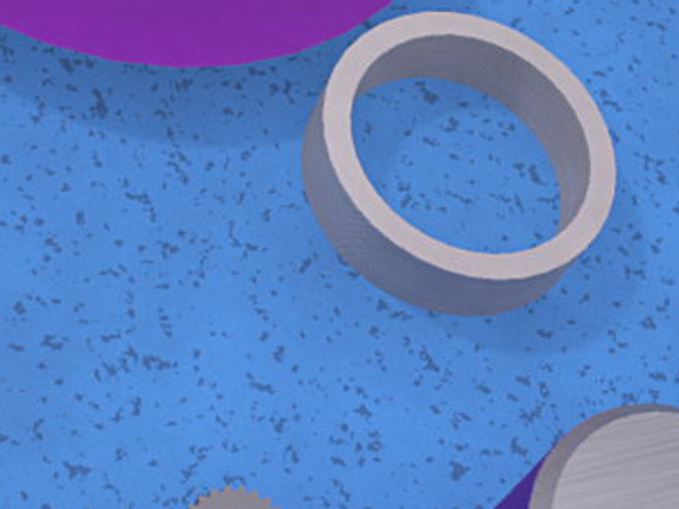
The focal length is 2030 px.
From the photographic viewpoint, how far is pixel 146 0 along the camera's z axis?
61.1cm

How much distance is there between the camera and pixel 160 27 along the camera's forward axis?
0.599 m

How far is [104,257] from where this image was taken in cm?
57.5

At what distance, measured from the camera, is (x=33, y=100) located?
0.593 metres

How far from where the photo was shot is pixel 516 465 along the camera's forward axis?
1.907 ft
